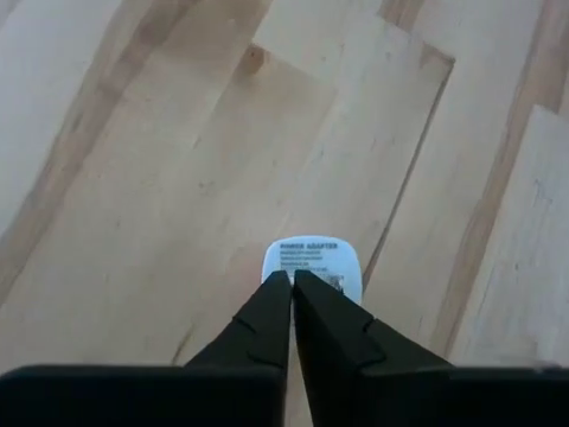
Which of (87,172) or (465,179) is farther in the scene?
(465,179)

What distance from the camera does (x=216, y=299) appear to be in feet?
0.470

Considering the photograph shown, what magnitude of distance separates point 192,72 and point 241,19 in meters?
0.034

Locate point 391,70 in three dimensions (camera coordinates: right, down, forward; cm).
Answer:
(4.8, -6.5, 17.8)

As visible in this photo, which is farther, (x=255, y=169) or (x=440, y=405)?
(x=255, y=169)

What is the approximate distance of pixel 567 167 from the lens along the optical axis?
191 mm

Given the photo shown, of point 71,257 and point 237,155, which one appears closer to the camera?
point 71,257

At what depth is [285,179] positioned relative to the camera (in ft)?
0.517

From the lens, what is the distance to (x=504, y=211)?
0.178 metres

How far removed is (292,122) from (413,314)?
93mm

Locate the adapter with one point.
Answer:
(313, 254)

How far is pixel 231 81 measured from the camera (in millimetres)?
160

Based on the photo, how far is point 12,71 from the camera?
0.140 metres

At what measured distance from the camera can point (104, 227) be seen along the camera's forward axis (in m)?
0.138

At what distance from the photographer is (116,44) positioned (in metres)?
0.151

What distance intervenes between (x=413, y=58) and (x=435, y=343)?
0.126 m

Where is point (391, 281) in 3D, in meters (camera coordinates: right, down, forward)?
(0.043, 0.028, 0.160)

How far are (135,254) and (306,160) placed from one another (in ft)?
0.254
